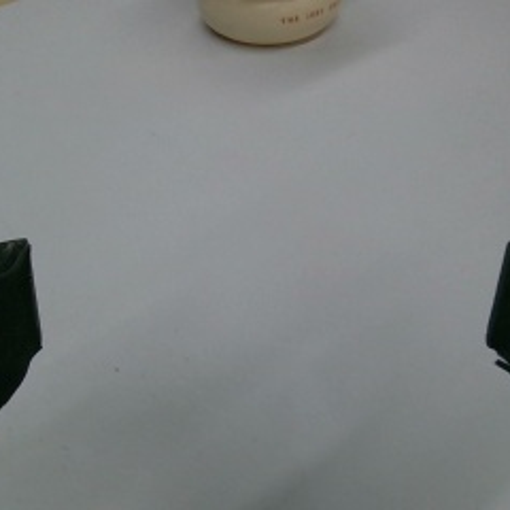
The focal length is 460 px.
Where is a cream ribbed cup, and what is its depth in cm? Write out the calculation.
Pixel: (258, 22)
Edge pixels: (207, 22), (330, 22)
Apparent size = 330 - 207 = 123 px
Real size ≈ 8.4 cm
Distance = focal length * real size / apparent size = 460 * 8.4 / 123 = 31.4 cm
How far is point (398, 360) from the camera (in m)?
0.174
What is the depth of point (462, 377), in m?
0.170
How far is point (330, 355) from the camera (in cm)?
17.6
